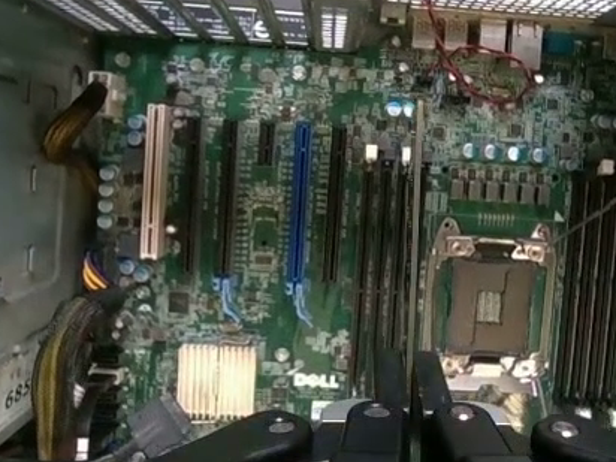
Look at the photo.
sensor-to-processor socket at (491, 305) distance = 13.7 inches
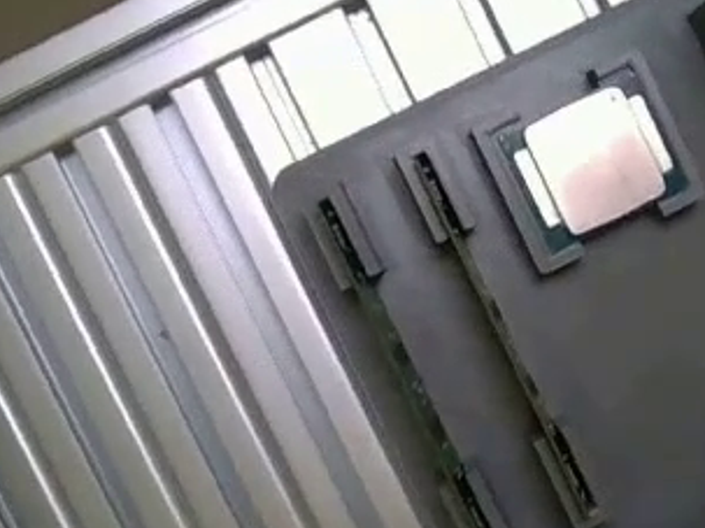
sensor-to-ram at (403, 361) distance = 13.0 inches
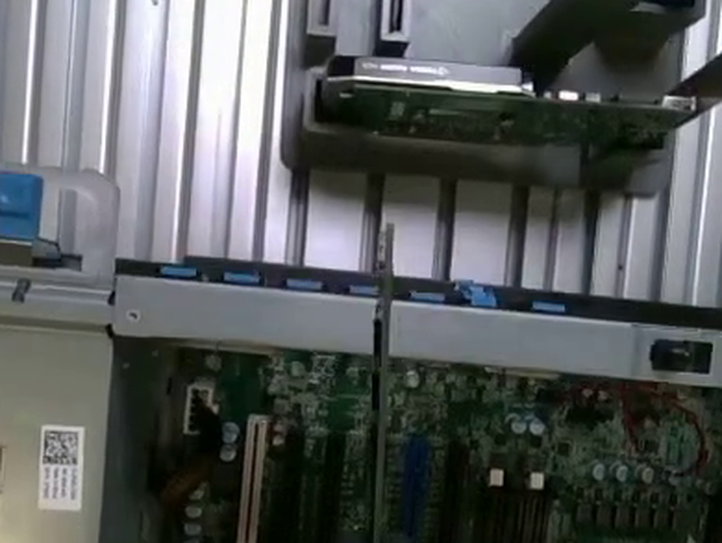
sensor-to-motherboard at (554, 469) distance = 15.0 inches
